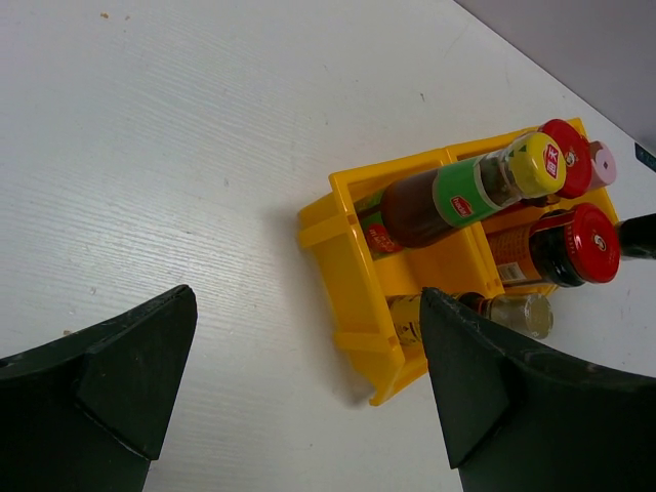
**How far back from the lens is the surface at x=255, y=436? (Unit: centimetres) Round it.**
30 centimetres.

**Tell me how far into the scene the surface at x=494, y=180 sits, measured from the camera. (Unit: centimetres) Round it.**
22 centimetres.

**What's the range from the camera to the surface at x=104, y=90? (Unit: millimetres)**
289 millimetres.

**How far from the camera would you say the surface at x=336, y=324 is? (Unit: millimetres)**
344 millimetres.

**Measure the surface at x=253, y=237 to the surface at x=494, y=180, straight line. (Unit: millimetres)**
185 millimetres.

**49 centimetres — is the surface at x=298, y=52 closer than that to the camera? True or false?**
True.

